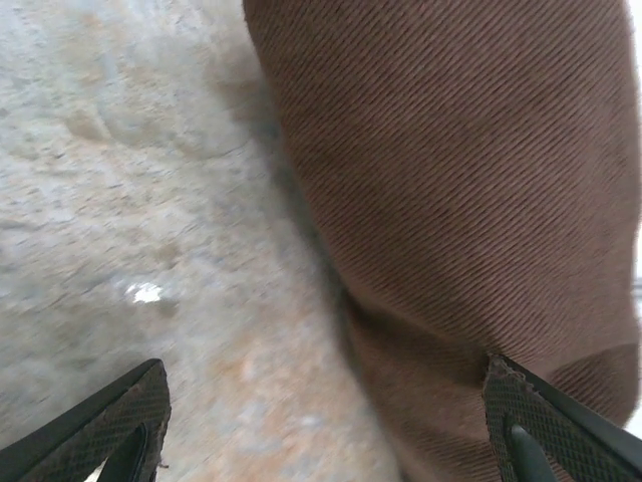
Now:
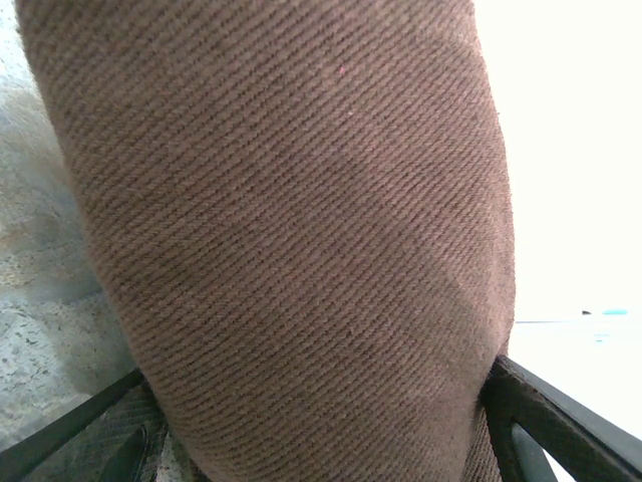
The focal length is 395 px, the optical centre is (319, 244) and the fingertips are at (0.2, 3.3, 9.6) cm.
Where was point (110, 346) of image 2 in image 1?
[298, 195]
